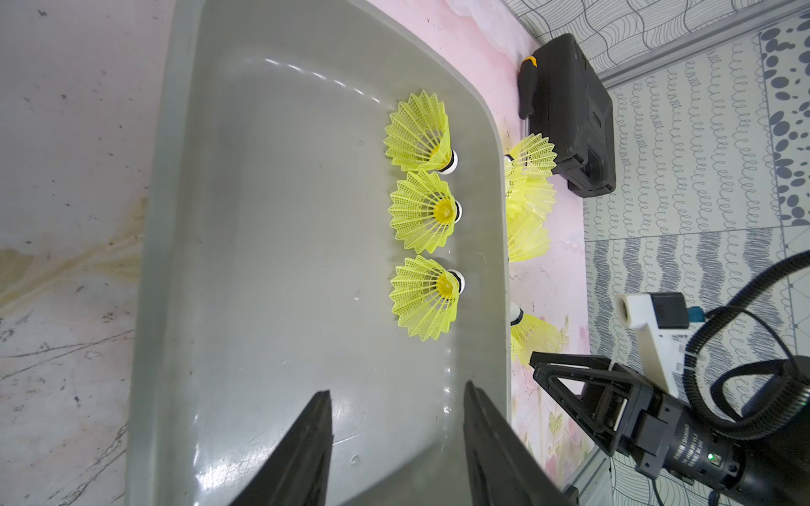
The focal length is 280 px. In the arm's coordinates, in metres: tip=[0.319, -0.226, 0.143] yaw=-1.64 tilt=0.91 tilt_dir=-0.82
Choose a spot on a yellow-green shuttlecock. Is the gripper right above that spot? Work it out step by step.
Yellow-green shuttlecock: pixel (417, 141)
Where the gripper would land: (276, 350)
Gap right in the picture ≈ 0.104 m
Gap up in the picture ≈ 0.161 m
Picture right, in the arm's axes = (cos(yaw), sin(yaw)) = (cos(-1.64), sin(-1.64)) = (-0.069, -0.998)
Picture up, in the arm's axes = (-sin(yaw), cos(yaw)) = (0.998, -0.069)
Move = gap right × picture right + gap up × picture up = 0.104 × (-0.069, -0.998) + 0.161 × (0.998, -0.069) = (0.154, -0.115) m
New position = tip + move = (0.319, -0.226) + (0.154, -0.115) = (0.473, -0.341) m
Distance to move = √(0.154² + (-0.115)²) = 0.192 m
Lined up (within 0.02 m)? 0.192 ≥ 0.02, so no
